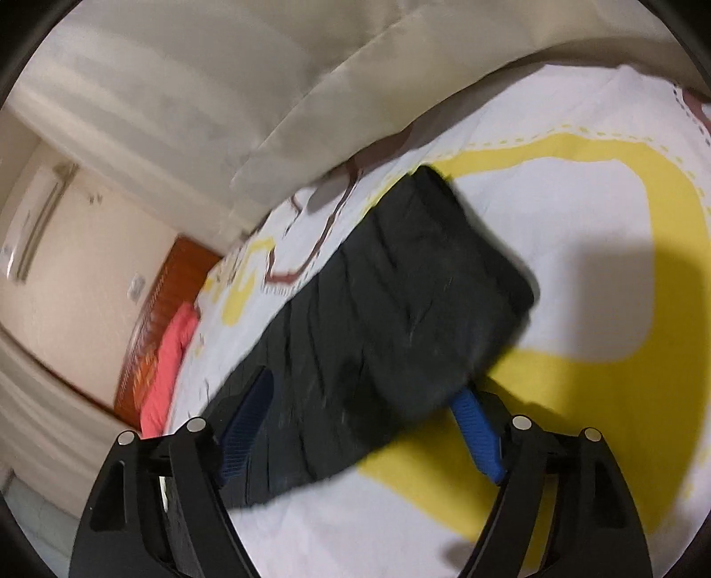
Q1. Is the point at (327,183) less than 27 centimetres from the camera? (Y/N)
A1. N.

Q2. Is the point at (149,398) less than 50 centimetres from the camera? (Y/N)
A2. N.

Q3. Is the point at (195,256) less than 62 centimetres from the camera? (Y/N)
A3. N.

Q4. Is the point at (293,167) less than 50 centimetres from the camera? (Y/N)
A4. Y.

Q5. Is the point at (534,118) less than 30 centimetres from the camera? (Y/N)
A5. Y.

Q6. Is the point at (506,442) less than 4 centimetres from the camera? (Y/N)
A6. N.

